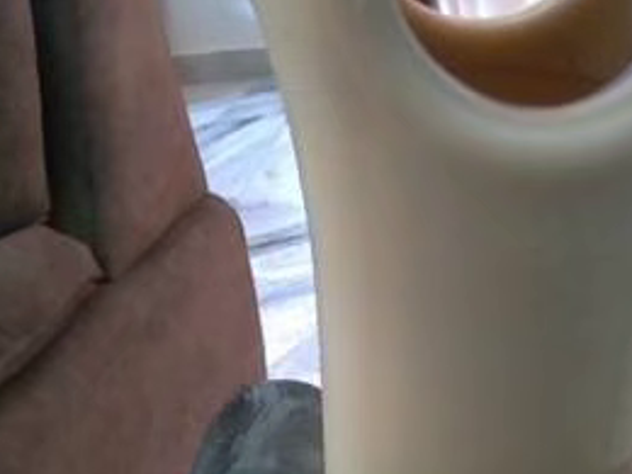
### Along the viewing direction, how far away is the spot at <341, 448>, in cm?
Around 5.9 cm.

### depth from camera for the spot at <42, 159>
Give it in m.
Around 0.910 m.

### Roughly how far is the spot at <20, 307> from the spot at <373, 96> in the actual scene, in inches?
Around 31.4 in.

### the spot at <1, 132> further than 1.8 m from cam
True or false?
False.

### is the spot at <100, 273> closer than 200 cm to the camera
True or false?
True.

